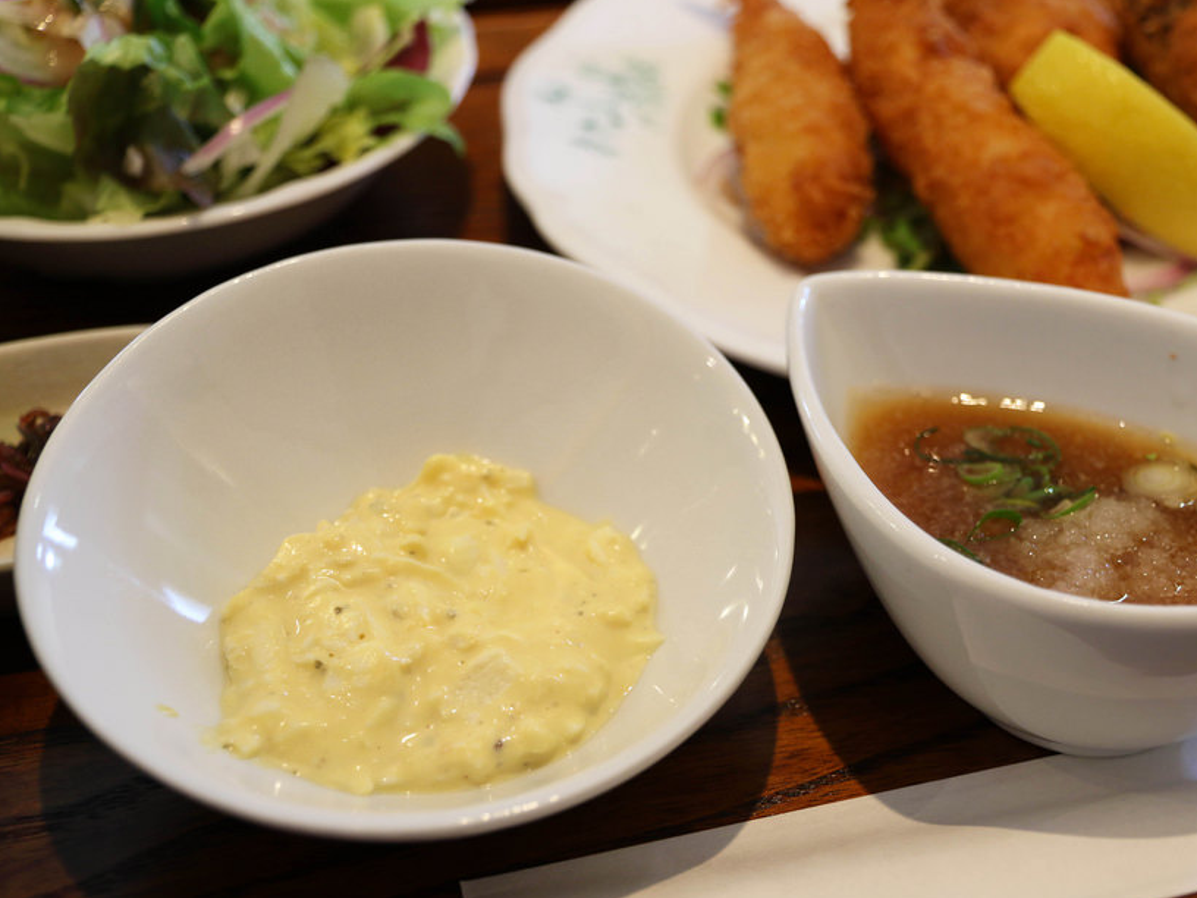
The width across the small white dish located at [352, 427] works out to 0.120 metres.
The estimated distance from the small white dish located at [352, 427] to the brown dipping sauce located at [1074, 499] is 0.120 metres.
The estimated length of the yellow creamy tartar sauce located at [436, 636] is 0.065 metres.
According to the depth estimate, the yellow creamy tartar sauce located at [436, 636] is 0.210 metres from the camera.
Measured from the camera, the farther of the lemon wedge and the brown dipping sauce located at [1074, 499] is the lemon wedge.
